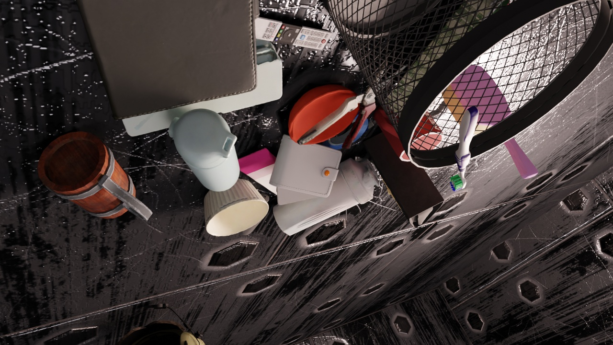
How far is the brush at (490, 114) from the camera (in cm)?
75.5
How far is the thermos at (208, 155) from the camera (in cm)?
58.0
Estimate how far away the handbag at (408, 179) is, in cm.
91.2
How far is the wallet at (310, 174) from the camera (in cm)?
75.0
